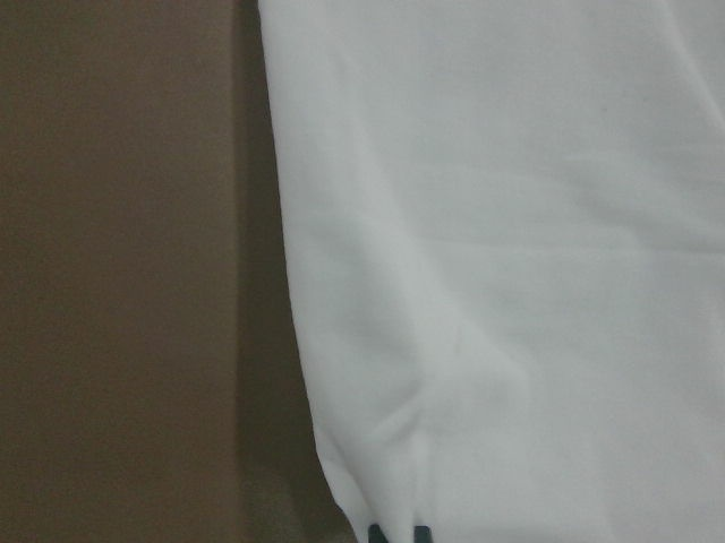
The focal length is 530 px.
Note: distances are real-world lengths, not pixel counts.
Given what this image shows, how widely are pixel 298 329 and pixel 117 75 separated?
0.094m

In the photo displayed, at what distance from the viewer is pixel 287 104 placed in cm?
16.8

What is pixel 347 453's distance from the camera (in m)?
0.152

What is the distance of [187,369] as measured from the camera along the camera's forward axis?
0.163 meters

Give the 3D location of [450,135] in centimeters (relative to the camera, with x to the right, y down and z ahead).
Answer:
(3.1, -5.0, 19.0)

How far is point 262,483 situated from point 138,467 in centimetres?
3.8

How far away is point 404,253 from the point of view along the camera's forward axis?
175mm

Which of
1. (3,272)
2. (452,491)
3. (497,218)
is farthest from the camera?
(497,218)

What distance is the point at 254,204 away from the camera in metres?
0.170

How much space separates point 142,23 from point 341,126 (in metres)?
0.068

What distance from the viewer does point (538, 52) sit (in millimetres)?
200

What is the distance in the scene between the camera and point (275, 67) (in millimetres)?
168

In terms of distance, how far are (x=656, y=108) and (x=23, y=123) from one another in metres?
0.227

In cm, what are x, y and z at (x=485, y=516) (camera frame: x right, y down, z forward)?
(4.1, 8.1, 17.7)

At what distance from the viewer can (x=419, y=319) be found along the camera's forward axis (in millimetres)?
168

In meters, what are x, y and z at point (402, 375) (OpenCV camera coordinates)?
(0.012, 0.031, 0.160)

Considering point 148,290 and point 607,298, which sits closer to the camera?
point 148,290

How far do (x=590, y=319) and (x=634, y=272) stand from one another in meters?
0.028

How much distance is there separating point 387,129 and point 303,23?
4.4 centimetres

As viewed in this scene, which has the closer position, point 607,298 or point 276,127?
point 276,127

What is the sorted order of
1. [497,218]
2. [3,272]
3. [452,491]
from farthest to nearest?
[497,218], [452,491], [3,272]

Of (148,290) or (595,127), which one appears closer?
(148,290)

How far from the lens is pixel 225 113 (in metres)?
0.167
